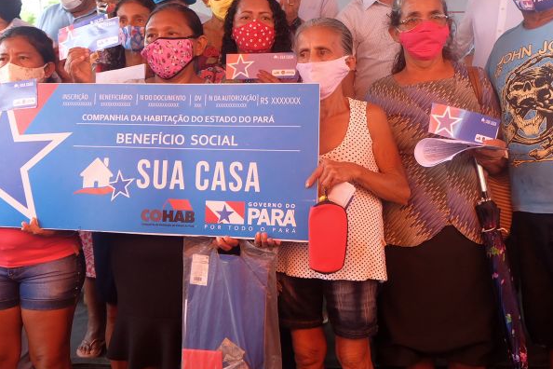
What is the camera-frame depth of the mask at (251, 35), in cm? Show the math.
Edges: (232, 35), (275, 35)
Actual span parallel to the image plane ≈ 15.1 cm
Apparent span = 275 - 232 = 43 px
Focal length ≈ 600 px
Depth = focal length · actual span / apparent span = 600 · 15.1 / 43 = 210.7 cm
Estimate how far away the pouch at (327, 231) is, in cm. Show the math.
Edges: (327, 198), (325, 274)
Actual span parallel to the image plane ≈ 20.8 cm
Apparent span = √((327 - 325)² + (274 - 198)²) = 76 px
Depth = focal length · actual span / apparent span = 600 · 20.8 / 76 = 164.2 cm
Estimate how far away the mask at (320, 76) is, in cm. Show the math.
Edges: (300, 78), (350, 71)
Actual span parallel to the image plane ≈ 14.9 cm
Apparent span = √((350 - 300)² + (78 - 71)²) = 50 px
Depth = focal length · actual span / apparent span = 600 · 14.9 / 50 = 178.8 cm
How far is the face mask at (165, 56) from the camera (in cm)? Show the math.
Edges: (142, 55), (194, 55)
Actual span parallel to the image plane ≈ 16.2 cm
Apparent span = 194 - 142 = 52 px
Depth = focal length · actual span / apparent span = 600 · 16.2 / 52 = 186.9 cm
